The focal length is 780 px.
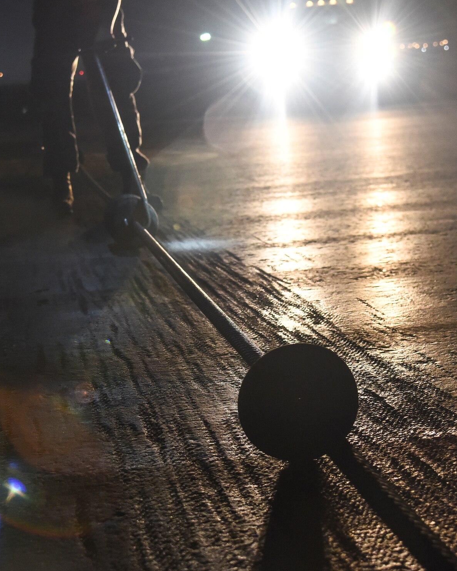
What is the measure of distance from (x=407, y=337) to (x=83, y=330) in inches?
49.8

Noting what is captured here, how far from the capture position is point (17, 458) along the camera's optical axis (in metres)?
2.06

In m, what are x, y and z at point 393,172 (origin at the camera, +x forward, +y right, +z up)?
(7.26, 1.52, 1.04)

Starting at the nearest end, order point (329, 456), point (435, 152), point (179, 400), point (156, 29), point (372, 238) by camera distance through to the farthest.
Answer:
point (329, 456) < point (179, 400) < point (372, 238) < point (435, 152) < point (156, 29)

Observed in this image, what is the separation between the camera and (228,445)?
210cm

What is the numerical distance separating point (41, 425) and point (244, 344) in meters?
0.64

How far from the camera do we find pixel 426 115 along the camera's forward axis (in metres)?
13.8

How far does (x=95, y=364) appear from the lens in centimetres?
275

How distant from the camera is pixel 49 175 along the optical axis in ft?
20.6

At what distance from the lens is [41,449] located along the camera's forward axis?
6.93 ft

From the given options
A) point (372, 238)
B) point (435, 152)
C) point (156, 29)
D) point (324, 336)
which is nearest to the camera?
point (324, 336)

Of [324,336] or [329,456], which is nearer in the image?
[329,456]

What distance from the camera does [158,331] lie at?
3075 mm

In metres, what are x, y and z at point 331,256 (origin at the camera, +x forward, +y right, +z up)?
(4.22, 0.55, 0.15)

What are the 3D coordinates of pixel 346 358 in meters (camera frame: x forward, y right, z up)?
(2.71, 0.40, -0.25)

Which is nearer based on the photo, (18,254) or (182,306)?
(182,306)

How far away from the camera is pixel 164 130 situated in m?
14.4

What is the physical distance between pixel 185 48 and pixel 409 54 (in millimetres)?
9664

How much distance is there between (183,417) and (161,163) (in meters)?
7.11

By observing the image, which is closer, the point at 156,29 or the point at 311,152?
the point at 311,152

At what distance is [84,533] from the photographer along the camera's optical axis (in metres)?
1.70

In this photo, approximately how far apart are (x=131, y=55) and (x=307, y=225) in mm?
2175

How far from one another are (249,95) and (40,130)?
312 inches
